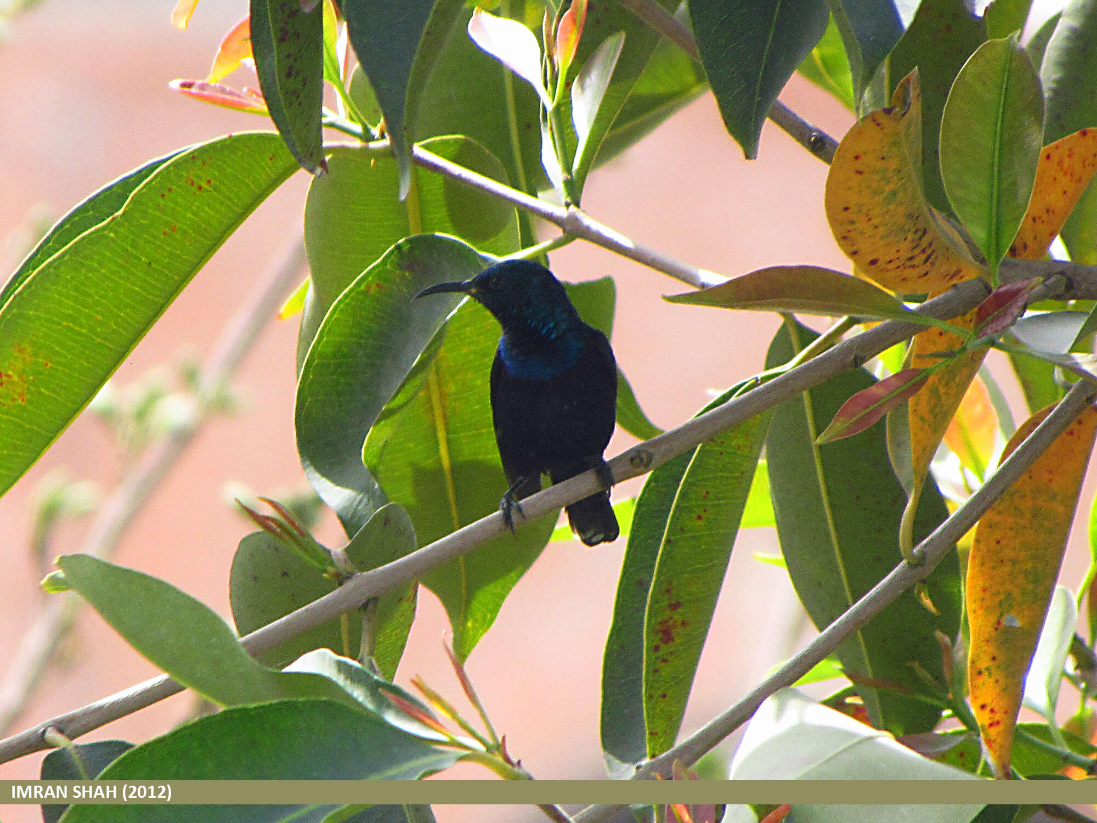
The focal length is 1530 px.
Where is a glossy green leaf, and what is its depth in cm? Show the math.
Position in the image: (858, 543)
Endpoints: (782, 329), (920, 731)
Apparent size = √((920 - 782)² + (731 - 329)²) = 425 px
Actual size ≈ 12.3 cm
Distance from the camera = focal length × actual size / apparent size = 1530 × 12.3 / 425 = 44.3 cm
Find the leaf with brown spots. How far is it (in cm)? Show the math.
Position in the image: (692, 567)
Endpoints: (649, 755), (735, 389)
Apparent size = √((735 - 649)² + (755 - 389)²) = 376 px
Actual size ≈ 10.3 cm
Distance from the camera = focal length × actual size / apparent size = 1530 × 10.3 / 376 = 41.9 cm
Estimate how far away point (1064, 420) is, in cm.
39.0
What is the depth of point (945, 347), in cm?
39.6
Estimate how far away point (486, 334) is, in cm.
48.5
